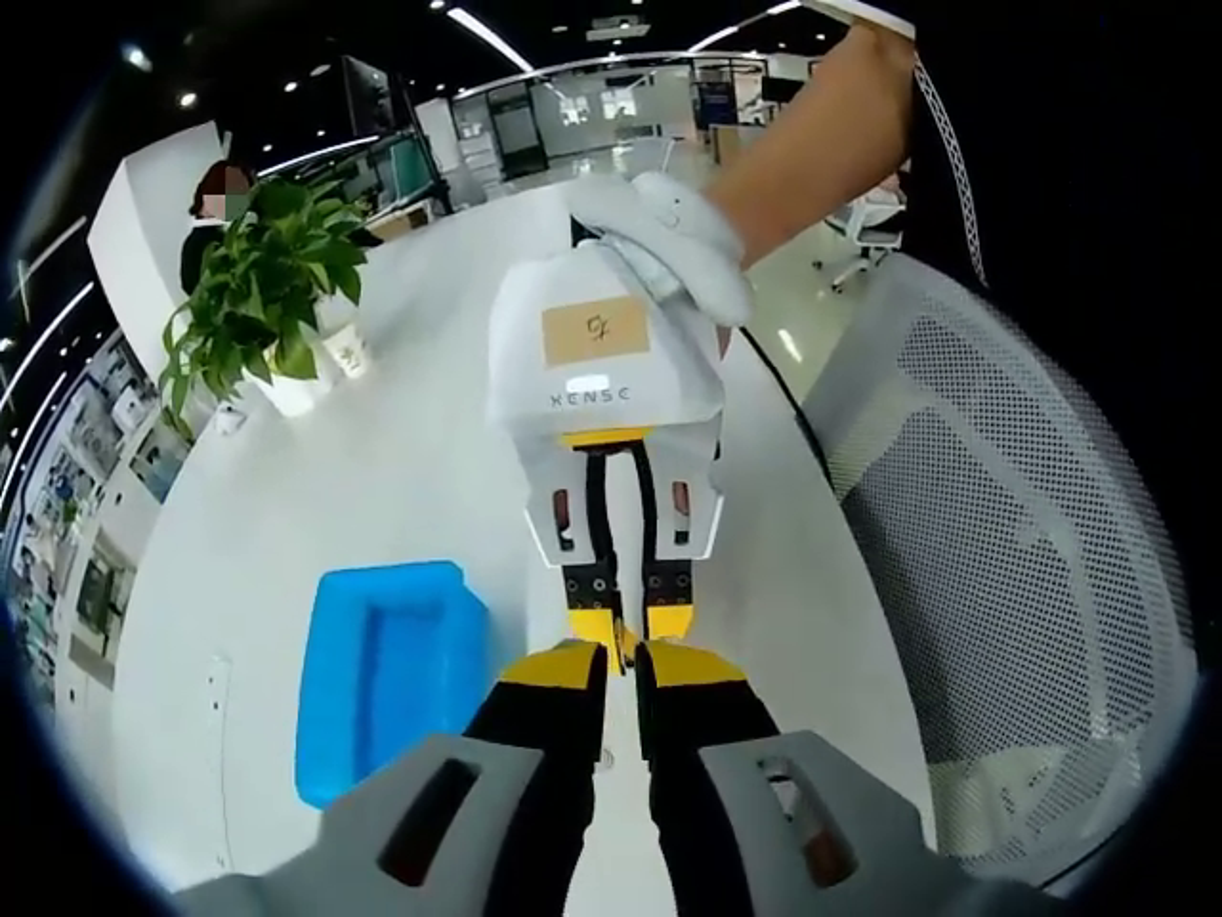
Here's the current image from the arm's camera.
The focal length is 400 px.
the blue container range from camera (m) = 0.218
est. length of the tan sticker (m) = 0.025
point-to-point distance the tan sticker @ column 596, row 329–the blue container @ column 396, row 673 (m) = 0.263
